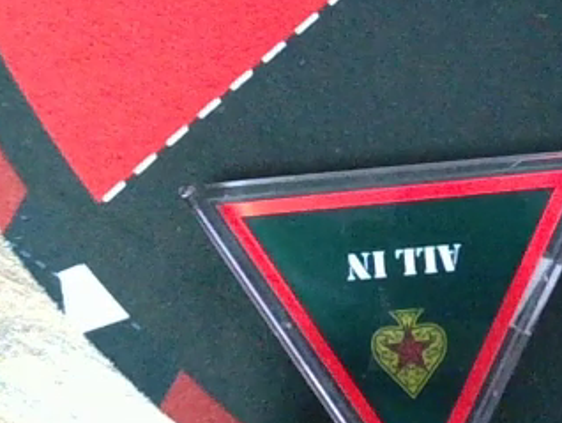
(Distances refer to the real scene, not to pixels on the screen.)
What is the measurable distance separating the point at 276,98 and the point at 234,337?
0.140 feet

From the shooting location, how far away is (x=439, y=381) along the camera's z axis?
0.369ft

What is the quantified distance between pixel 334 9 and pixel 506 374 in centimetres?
7.0

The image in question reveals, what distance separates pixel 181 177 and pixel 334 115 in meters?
0.030

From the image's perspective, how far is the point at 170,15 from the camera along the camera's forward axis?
0.423 ft

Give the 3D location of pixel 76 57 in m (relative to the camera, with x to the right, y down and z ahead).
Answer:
(-0.037, -0.028, 0.132)

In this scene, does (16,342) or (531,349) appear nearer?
(531,349)

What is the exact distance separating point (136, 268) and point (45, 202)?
21mm

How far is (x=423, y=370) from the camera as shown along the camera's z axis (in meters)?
0.113

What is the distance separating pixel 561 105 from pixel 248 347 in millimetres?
68

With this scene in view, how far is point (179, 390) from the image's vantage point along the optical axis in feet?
0.409

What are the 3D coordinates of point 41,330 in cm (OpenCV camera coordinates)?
(-4.4, 2.2, 13.4)

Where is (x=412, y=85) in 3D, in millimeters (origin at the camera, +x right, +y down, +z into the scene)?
(23, -22, 119)

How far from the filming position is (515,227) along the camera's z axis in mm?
111

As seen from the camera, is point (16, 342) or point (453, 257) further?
point (16, 342)

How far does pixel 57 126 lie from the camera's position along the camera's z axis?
0.132m

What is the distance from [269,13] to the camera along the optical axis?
125 mm

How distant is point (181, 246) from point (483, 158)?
5.5 cm

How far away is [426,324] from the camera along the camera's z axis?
11.4cm

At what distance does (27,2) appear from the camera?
13.5 cm
